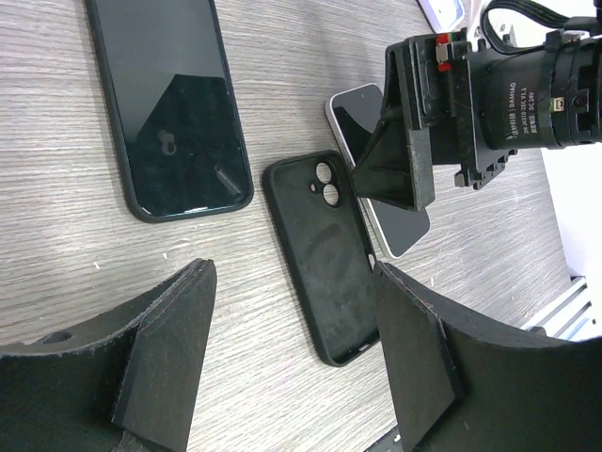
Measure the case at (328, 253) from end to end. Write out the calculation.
Actual size ~ 15.4 cm
Endpoints: (298, 156), (360, 352)
Size in the image = sqrt((360 - 298)**2 + (352 - 156)**2) = 206 px
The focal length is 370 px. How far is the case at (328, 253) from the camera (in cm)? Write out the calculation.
Depth = focal length * actual size / size in the image = 370 * 15.4 / 206 = 27.7 cm
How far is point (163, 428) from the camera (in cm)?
9.4
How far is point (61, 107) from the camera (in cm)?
18.6
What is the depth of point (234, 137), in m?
0.233
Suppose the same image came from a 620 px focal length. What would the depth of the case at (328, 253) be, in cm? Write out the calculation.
Depth = focal length * actual size / size in the image = 620 * 15.4 / 206 = 46.3 cm
